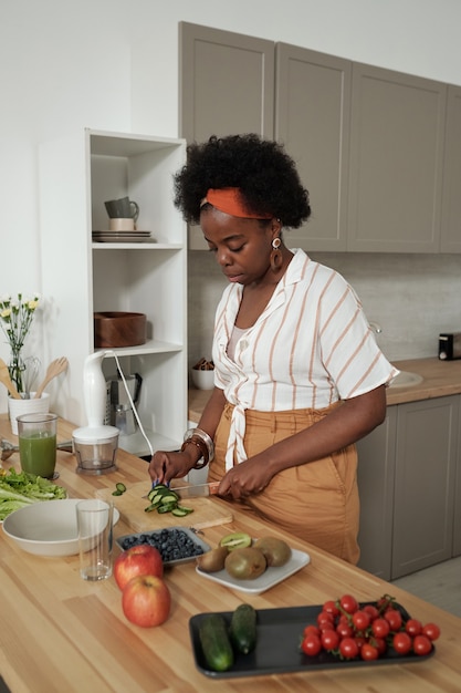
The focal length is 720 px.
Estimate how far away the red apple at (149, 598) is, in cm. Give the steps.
Opposite edges: (146, 575), (146, 628)
Physical size: about 8.2 cm
Size in pixels = 628 - 575 = 53 px
Distance = focal length * physical size / size in pixels = 720 * 8.2 / 53 = 111.4 cm
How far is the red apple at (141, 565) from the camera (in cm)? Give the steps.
Opposite edges: (113, 574), (161, 558)
Physical size: about 8.6 cm
Size in pixels = sqrt((161 - 113)^2 + (574 - 558)^2) = 51 px
Distance = focal length * physical size / size in pixels = 720 * 8.6 / 51 = 121.4 cm
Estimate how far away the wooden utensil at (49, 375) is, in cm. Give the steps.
Opposite edges: (68, 361), (34, 396)
Physical size: about 16.1 cm
Size in pixels = sqrt((68 - 34)^2 + (396 - 361)^2) = 49 px
Distance = focal length * physical size / size in pixels = 720 * 16.1 / 49 = 236.6 cm
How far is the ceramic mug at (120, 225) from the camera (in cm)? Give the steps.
Opposite edges: (109, 224), (135, 224)
Physical size: about 9.1 cm
Size in pixels = 135 - 109 = 26 px
Distance = focal length * physical size / size in pixels = 720 * 9.1 / 26 = 252.0 cm
